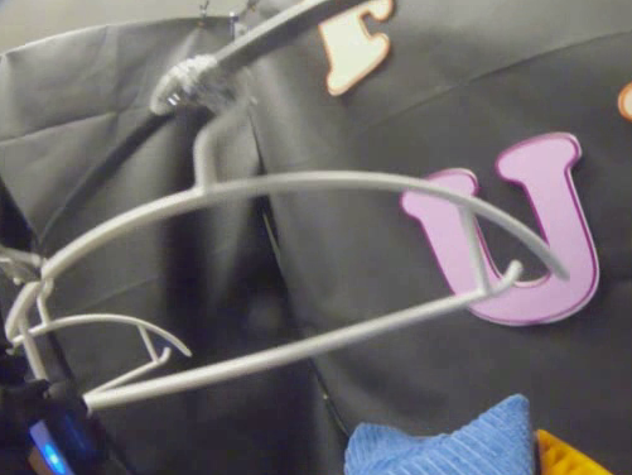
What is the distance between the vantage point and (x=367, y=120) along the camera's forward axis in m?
0.678

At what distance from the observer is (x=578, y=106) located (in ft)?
1.366

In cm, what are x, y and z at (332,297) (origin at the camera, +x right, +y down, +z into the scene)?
(2.9, 12.9, 77.8)

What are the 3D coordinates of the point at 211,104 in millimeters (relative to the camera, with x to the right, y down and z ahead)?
(-71, -85, 224)

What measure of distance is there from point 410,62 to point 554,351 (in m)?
0.582

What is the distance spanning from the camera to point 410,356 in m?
0.692

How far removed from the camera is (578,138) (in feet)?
1.392

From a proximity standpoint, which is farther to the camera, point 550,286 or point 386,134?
point 386,134

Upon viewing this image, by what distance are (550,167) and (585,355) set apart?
12.67 inches

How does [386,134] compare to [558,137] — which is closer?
[558,137]

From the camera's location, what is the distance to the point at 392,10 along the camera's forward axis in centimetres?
62.6

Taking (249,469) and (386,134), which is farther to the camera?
(249,469)

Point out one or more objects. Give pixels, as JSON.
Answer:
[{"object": "bare white hanger", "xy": [295, 220]}]

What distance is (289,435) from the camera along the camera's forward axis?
0.748 meters

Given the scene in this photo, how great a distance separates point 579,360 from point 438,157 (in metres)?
0.419

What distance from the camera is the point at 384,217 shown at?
687mm

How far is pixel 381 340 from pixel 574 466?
66.8 cm

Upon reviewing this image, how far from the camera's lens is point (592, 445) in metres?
0.456
